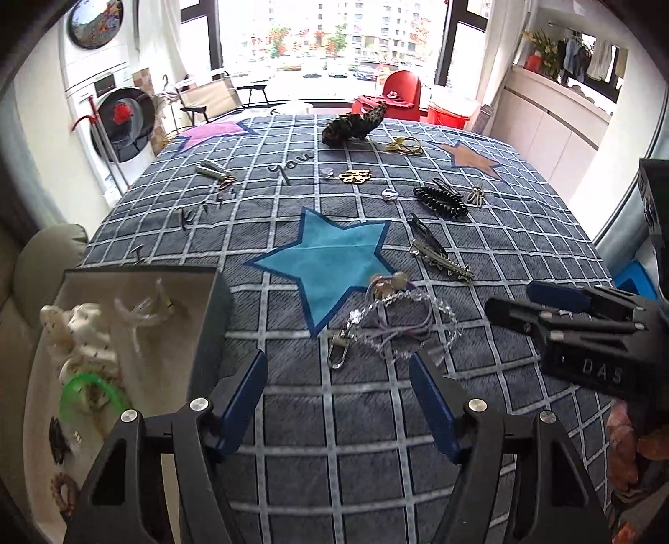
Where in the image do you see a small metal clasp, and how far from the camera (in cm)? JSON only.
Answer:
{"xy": [340, 354], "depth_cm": 16.8}

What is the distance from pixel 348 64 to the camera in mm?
1438

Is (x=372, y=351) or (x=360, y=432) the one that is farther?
(x=372, y=351)

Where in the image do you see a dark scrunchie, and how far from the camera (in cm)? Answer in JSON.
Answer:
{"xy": [353, 126], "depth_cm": 32.7}

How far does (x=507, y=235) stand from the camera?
0.248 meters

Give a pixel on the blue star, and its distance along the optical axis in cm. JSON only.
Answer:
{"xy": [330, 262], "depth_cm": 21.3}

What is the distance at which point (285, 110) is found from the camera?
55.60 inches

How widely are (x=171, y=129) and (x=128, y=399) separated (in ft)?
6.925

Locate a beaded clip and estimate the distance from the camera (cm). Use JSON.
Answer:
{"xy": [215, 172], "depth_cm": 29.0}

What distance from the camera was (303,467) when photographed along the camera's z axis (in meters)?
0.124

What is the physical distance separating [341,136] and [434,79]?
6.567 feet

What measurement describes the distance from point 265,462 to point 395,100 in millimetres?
1915

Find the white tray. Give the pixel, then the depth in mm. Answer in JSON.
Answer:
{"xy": [126, 377], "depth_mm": 138}

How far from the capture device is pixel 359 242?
226 millimetres

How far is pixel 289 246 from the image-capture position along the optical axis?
22.3 cm

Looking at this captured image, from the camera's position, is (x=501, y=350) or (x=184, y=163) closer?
(x=501, y=350)

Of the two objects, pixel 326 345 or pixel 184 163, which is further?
pixel 184 163

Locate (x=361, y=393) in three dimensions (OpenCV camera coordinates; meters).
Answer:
(0.015, 0.068, 0.153)

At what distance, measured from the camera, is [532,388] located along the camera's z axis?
0.151 meters

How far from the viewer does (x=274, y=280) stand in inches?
7.87

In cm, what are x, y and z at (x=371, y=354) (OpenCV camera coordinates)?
(2.3, 4.6, 16.9)

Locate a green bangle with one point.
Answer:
[90,393]

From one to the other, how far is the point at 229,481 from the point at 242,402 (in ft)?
0.283
